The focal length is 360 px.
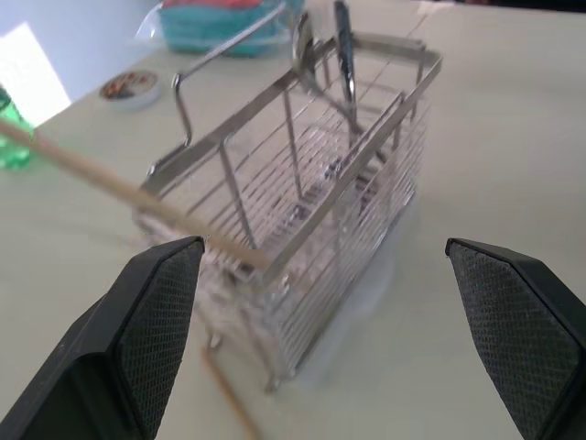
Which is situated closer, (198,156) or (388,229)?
(198,156)

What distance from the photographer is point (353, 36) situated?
255 millimetres

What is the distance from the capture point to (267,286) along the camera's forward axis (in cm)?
14.3

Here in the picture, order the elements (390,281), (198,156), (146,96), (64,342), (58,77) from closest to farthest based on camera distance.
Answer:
(64,342) < (198,156) < (390,281) < (146,96) < (58,77)

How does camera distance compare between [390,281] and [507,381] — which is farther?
[390,281]

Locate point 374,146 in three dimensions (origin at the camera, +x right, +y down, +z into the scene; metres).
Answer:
(0.040, -0.039, 0.182)

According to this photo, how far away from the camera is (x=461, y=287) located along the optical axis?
99 millimetres

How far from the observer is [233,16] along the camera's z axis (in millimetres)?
517

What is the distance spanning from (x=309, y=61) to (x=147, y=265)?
0.645 feet

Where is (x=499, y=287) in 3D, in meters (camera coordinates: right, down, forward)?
(0.045, 0.014, 0.079)

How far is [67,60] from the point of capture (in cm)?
75.4

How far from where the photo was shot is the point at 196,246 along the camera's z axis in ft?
0.321

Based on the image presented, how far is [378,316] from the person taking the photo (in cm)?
25.9

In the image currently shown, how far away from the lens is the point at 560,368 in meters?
0.060

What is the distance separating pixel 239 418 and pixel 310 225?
0.493 feet

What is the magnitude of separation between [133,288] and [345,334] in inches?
8.20

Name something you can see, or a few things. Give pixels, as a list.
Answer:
- basket (302, 211)

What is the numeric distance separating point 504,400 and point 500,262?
0.097 feet
